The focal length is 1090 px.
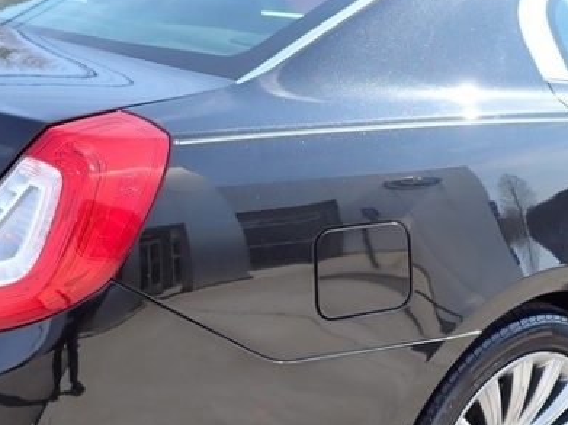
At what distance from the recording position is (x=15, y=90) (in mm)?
2112

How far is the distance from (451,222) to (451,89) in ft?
1.07

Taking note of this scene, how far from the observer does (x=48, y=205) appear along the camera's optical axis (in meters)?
1.89

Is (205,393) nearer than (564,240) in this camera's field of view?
Yes

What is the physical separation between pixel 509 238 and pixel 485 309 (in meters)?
0.17

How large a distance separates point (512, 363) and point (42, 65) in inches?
47.9

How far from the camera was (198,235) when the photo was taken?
6.43 ft

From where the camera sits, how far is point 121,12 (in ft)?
8.99

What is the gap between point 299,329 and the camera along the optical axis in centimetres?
206

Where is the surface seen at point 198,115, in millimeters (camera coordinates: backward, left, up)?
(-2056, 158, 181)

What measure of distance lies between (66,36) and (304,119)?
746 mm

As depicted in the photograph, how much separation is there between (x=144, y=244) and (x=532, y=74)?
44.2 inches

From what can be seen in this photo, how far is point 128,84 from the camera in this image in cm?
217

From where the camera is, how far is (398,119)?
7.43 ft

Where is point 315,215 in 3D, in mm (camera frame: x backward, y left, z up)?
(-2075, -62, -6)

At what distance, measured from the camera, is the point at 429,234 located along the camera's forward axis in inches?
87.3

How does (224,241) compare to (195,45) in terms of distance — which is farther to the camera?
(195,45)

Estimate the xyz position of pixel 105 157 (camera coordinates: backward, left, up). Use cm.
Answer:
(-192, 31, 9)

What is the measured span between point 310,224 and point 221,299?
230mm

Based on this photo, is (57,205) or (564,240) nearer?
(57,205)

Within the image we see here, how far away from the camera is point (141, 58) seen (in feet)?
7.84
